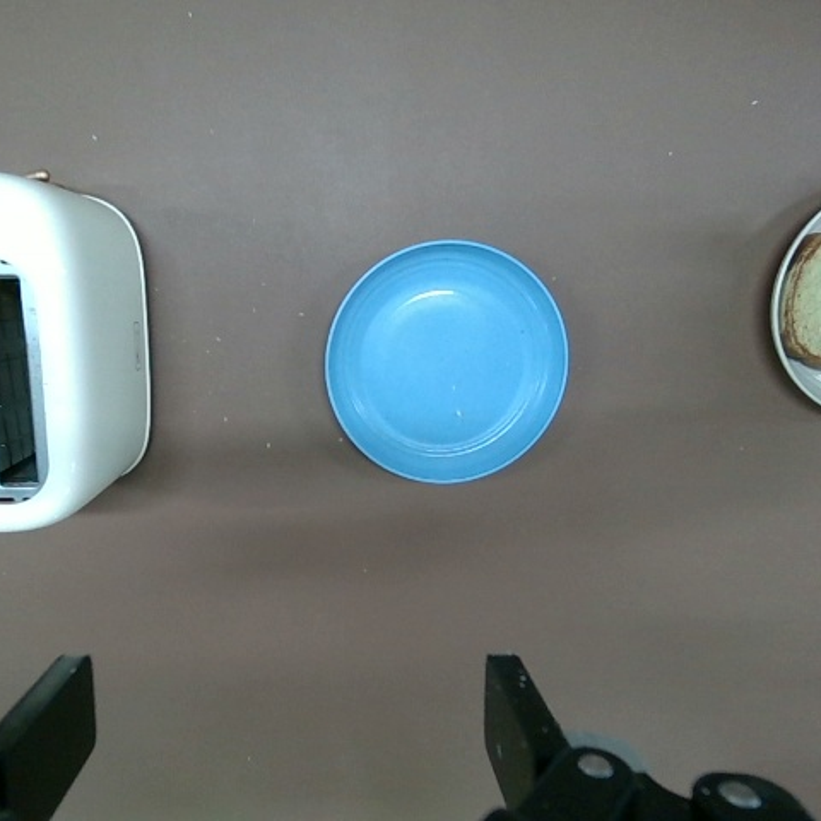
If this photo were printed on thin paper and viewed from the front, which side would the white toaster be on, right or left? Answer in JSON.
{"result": "left"}
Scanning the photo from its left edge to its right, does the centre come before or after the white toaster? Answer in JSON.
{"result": "after"}
